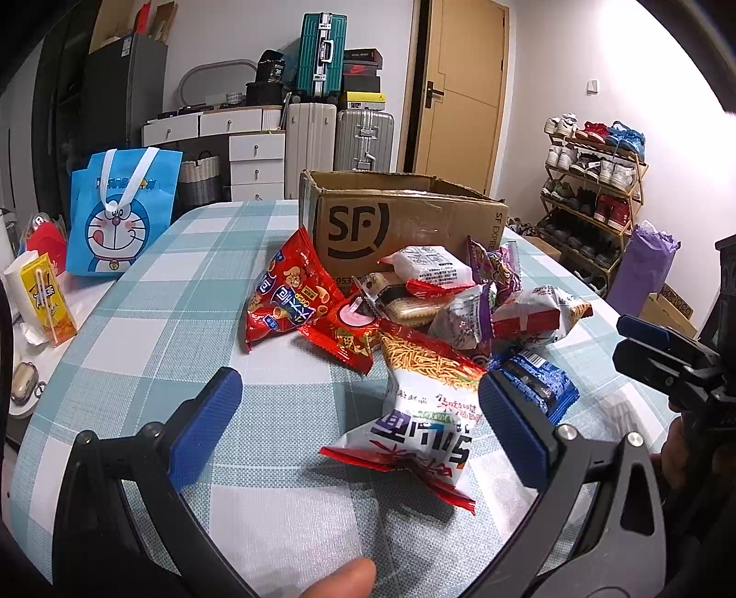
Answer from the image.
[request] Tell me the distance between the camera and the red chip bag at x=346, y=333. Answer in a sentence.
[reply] The red chip bag at x=346, y=333 has a depth from the camera of 0.251 m.
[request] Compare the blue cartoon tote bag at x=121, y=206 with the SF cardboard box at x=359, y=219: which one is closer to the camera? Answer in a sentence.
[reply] Of the blue cartoon tote bag at x=121, y=206 and the SF cardboard box at x=359, y=219, the one in front from the camera's view is the SF cardboard box.
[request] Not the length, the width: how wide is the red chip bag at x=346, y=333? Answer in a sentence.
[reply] The span of the red chip bag at x=346, y=333 from edge to edge is 0.053 m.
